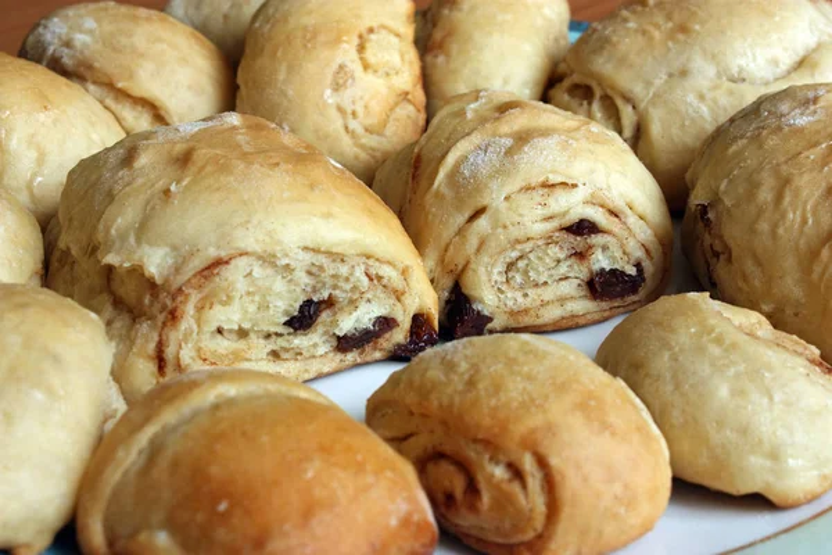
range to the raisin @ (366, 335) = 32.7 cm
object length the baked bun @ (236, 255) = 8.2 cm
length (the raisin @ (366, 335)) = 1.4 cm
